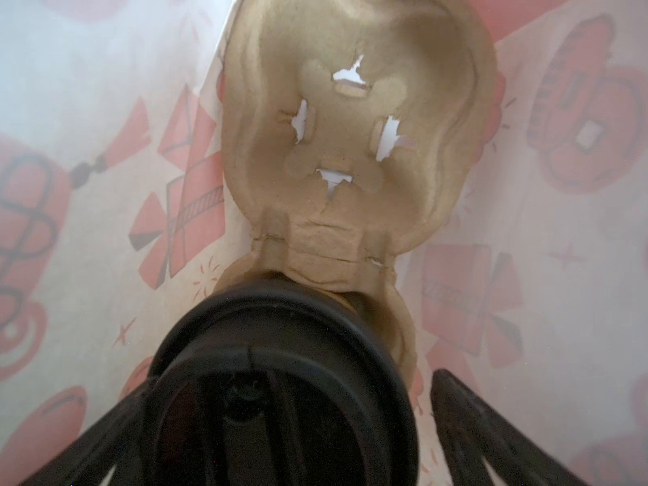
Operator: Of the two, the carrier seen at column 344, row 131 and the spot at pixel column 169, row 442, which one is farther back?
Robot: The carrier seen at column 344, row 131.
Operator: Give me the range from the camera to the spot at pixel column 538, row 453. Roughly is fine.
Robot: 7 cm.
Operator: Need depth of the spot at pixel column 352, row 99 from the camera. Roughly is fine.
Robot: 13 cm.
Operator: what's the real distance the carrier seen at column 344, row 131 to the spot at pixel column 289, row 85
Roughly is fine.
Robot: 3 cm.
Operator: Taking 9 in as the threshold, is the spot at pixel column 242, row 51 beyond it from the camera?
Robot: No.
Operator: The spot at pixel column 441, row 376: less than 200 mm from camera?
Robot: Yes.
